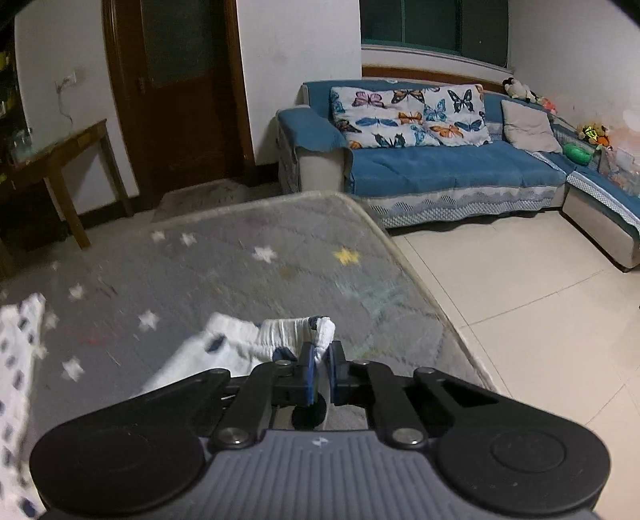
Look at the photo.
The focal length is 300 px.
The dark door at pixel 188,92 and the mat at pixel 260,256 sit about 2.06 m from each other.
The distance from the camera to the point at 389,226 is 1.38 m.
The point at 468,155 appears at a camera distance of 1.51 m.
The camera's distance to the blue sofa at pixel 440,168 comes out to 1.32 m.
